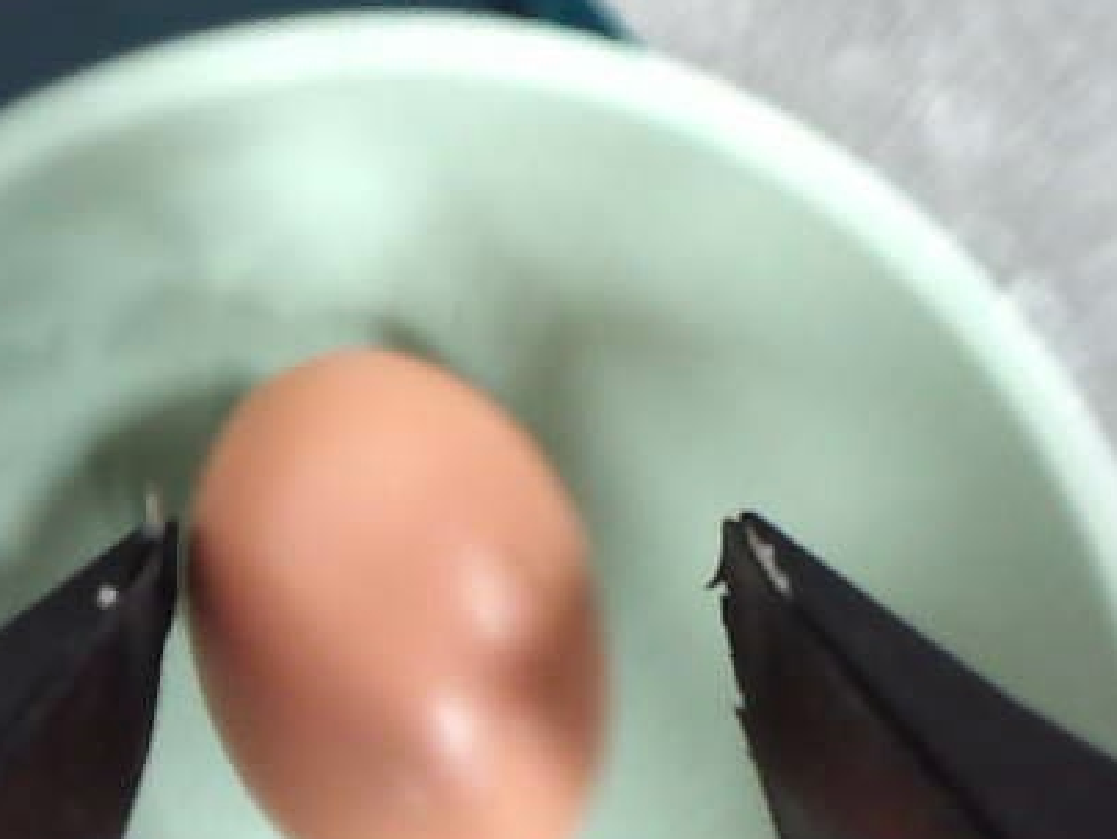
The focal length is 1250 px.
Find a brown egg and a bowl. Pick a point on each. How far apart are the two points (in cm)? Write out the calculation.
Brown egg: pixel (401, 614), depth ≈ 11.2 cm
Bowl: pixel (787, 313), depth ≈ 13.1 cm
Difference in the image plane ≈ 4.7 cm
Depth difference = 13.1 − 11.2 = 1.9 cm
Straight-line distance = √(difference in the image plane² + depth difference²) = √(4.7² + 1.9²) = 5.1 cm
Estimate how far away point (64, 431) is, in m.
0.136
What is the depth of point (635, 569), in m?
0.154
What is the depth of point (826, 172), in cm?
12.2
